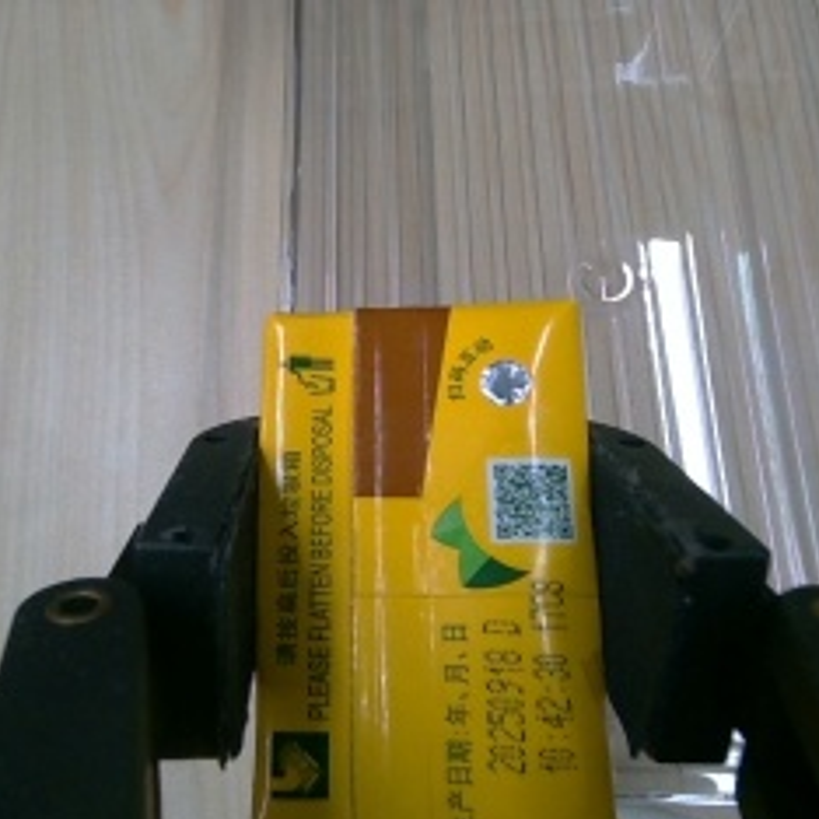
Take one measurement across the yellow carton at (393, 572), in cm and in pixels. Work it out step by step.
Real span ≈ 3.4 cm
Opposite edges: (260, 572), (593, 572)
Apparent span = 593 - 260 = 333 px
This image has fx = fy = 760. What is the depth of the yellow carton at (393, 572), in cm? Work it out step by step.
Depth = focal length * real span / apparent span = 760 * 3.4 / 333 = 7.8 cm
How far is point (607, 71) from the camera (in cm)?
23.7
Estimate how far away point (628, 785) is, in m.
0.18
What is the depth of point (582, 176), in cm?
22.7
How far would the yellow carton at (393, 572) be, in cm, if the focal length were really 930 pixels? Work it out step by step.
Depth = focal length * real span / apparent span = 930 * 3.4 / 333 = 9.5 cm
